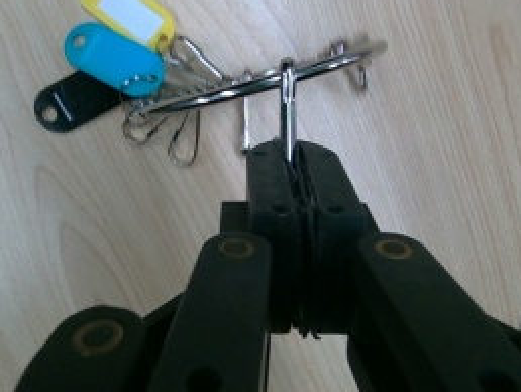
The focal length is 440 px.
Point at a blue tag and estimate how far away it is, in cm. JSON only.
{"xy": [105, 57], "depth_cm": 18.4}
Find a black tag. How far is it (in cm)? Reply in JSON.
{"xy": [75, 101], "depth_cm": 19.1}
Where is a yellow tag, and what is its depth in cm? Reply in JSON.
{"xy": [128, 5], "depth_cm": 18.8}
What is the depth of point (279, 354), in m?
0.213
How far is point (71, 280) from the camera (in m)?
0.201
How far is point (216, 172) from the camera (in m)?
0.203
